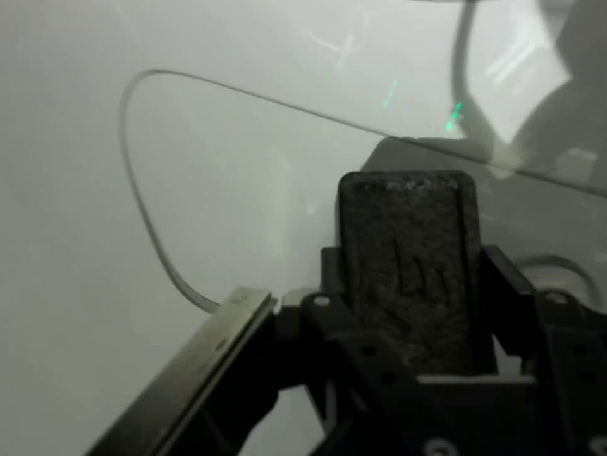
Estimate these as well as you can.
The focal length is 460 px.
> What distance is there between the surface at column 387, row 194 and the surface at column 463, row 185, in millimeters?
I'd say 28mm.
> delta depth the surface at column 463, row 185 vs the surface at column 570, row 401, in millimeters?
The surface at column 463, row 185 sits 87mm further back.
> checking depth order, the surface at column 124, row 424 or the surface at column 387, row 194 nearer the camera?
The surface at column 124, row 424 sits closer.
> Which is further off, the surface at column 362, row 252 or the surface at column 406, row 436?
I'd go with the surface at column 362, row 252.
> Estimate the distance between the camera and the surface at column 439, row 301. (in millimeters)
Depth: 150mm.
